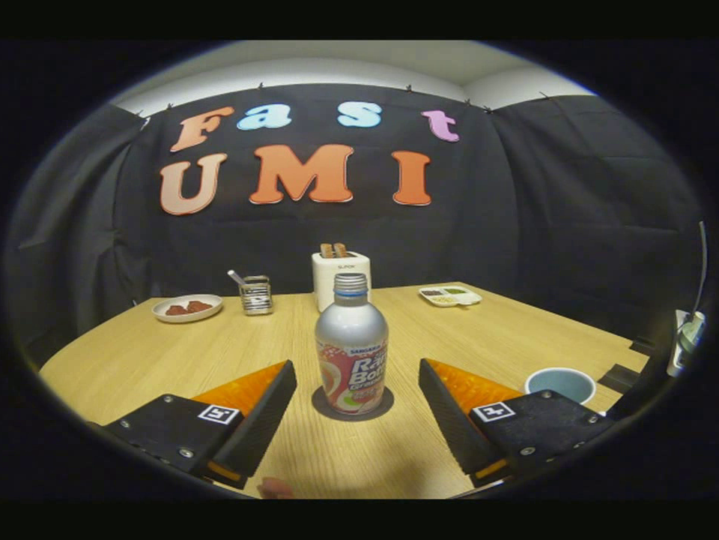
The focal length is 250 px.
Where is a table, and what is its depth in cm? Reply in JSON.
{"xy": [164, 352], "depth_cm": 32.2}
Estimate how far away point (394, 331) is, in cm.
42.9
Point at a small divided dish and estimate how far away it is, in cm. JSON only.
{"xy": [450, 295], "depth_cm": 60.0}
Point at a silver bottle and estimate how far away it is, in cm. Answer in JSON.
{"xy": [351, 346], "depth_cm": 18.4}
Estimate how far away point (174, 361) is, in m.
0.298
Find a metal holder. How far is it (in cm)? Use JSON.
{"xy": [255, 294], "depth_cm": 51.4}
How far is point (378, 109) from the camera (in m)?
0.625
